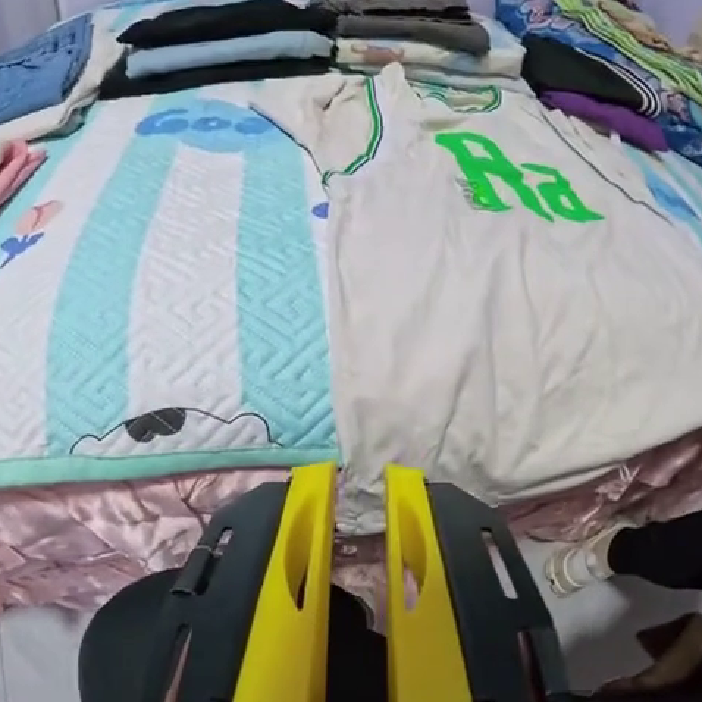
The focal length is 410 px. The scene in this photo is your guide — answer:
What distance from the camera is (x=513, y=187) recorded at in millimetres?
483

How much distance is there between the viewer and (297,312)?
0.300m

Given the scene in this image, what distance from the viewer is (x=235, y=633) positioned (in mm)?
62

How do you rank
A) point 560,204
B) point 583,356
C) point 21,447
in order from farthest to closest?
point 560,204
point 583,356
point 21,447

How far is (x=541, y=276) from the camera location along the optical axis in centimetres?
37.4

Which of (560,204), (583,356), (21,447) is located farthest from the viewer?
(560,204)

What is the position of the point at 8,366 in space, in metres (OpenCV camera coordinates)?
(-0.251, -0.007, 0.247)

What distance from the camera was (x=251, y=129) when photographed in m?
0.488

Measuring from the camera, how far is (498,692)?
5.0cm

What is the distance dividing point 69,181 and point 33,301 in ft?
0.621

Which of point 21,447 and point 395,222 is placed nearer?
point 21,447

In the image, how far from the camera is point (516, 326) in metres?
0.331

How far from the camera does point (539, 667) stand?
5.4 cm

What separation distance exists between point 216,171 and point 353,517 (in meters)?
0.368

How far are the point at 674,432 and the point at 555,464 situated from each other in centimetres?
17.1

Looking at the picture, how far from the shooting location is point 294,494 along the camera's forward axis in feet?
0.336

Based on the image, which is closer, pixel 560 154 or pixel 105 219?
pixel 105 219

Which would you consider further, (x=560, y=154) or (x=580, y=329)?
(x=560, y=154)

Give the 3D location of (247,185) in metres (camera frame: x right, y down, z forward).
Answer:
(-0.101, -0.168, 0.401)

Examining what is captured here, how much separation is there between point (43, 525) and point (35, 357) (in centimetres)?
13.6

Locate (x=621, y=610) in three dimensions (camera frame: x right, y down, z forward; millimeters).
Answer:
(649, 562, 704)

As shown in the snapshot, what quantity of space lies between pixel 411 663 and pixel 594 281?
0.436m

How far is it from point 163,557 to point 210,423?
15.8cm
